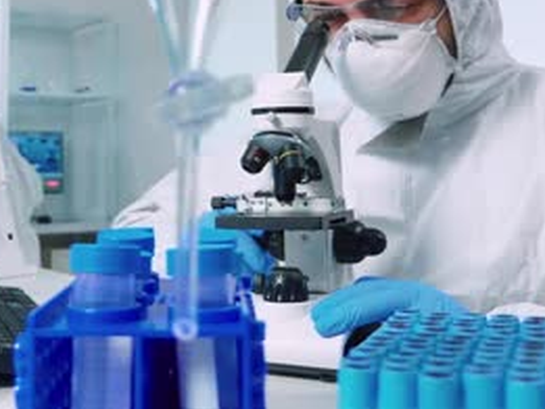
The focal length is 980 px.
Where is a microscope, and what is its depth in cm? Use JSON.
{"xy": [295, 215], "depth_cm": 95.9}
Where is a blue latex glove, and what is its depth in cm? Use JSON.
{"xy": [376, 303], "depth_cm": 87.7}
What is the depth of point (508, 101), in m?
1.43
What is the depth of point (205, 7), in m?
0.54
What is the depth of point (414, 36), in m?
1.31
